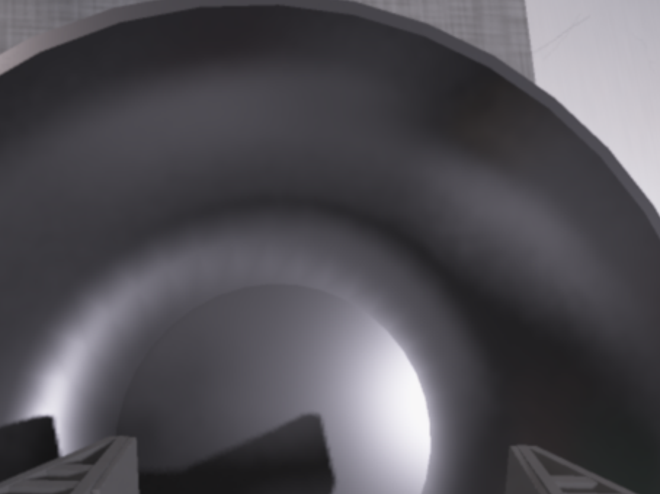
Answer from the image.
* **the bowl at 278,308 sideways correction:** Left 0.4 inches
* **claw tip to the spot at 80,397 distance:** 2.5 inches
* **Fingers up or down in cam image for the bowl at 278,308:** Up
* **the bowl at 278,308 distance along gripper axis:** 1.9 inches
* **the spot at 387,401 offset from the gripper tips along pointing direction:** 1.8 inches
